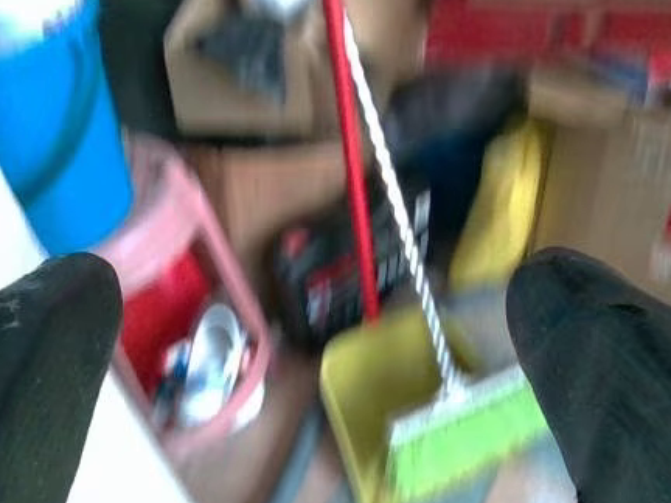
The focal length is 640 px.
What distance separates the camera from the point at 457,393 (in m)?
0.886

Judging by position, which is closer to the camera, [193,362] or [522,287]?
[522,287]

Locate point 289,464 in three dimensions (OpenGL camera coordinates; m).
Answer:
(-0.066, -0.307, -0.906)

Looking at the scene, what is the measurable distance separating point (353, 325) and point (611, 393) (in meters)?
0.932

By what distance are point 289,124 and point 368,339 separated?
1.116 ft

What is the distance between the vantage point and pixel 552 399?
0.094 metres

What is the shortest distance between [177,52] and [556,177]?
0.566m

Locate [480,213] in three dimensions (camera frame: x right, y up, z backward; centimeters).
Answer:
(22.5, 6.0, -101.5)

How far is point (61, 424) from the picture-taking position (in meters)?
0.077

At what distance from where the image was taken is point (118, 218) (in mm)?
717

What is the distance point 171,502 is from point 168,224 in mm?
324

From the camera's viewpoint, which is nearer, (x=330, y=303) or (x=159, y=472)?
(x=159, y=472)

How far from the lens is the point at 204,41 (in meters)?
0.811

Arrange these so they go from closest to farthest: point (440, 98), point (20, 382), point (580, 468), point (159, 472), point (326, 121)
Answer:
1. point (20, 382)
2. point (580, 468)
3. point (159, 472)
4. point (326, 121)
5. point (440, 98)

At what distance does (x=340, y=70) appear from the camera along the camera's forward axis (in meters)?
0.728

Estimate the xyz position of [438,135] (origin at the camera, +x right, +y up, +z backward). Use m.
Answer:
(0.162, 0.183, -1.021)

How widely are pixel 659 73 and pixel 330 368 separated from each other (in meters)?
0.566

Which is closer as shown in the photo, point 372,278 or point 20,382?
point 20,382

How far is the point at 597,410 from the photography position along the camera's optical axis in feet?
0.270

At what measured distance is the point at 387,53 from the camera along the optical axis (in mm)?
787

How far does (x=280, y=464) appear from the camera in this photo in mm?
920

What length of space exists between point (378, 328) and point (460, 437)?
191 mm

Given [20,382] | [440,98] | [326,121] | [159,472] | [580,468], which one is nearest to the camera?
[20,382]
